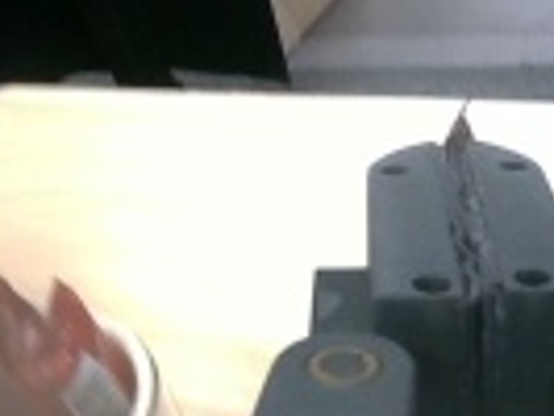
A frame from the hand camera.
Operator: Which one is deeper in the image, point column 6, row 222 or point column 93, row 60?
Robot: point column 93, row 60
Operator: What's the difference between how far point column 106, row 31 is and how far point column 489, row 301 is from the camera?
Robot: about 173.5 cm
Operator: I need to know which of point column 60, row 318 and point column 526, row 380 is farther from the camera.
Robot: point column 60, row 318
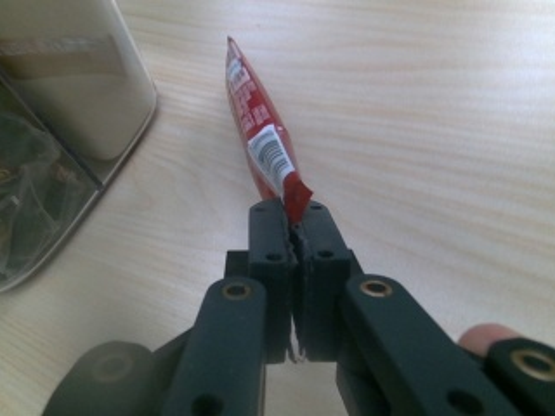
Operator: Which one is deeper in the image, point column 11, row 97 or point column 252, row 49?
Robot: point column 252, row 49
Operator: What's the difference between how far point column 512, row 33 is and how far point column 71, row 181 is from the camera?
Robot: about 4.5 cm
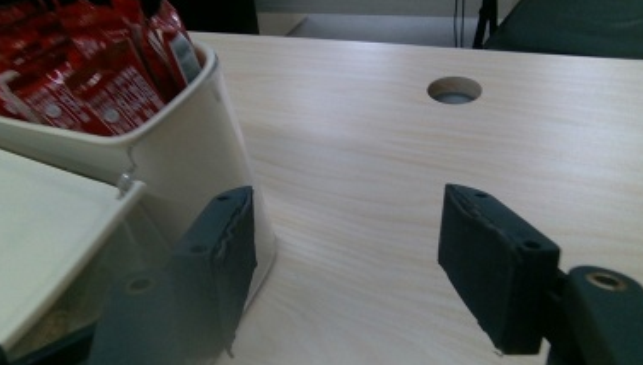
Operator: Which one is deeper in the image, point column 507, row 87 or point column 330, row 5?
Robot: point column 330, row 5
